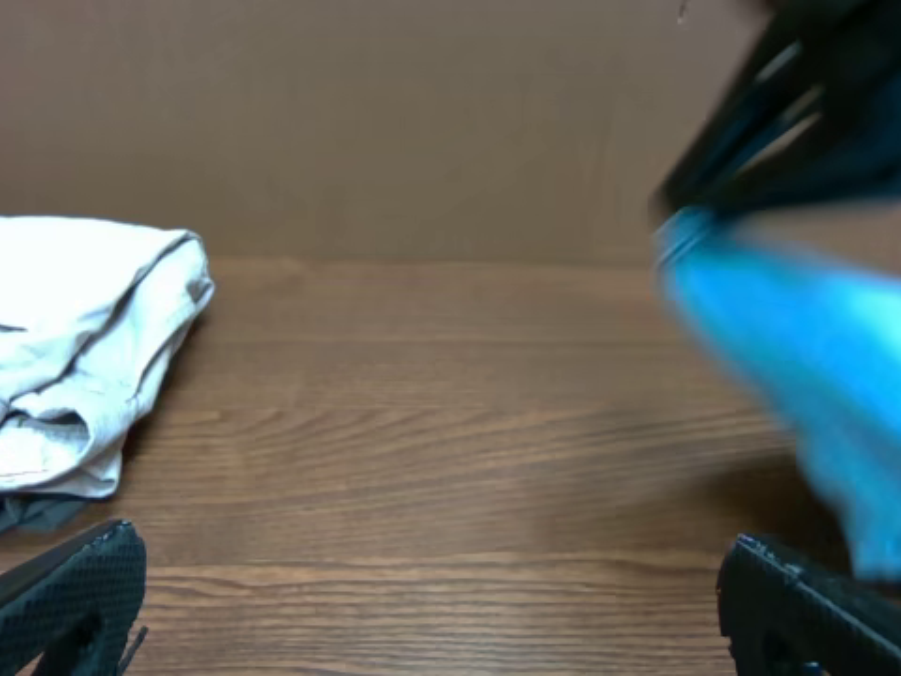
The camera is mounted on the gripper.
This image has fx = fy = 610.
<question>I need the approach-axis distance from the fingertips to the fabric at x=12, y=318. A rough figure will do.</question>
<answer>10 in.</answer>
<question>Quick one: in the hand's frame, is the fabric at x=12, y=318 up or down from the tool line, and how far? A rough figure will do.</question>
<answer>3 in down.</answer>
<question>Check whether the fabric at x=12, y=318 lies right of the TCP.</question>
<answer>No.</answer>
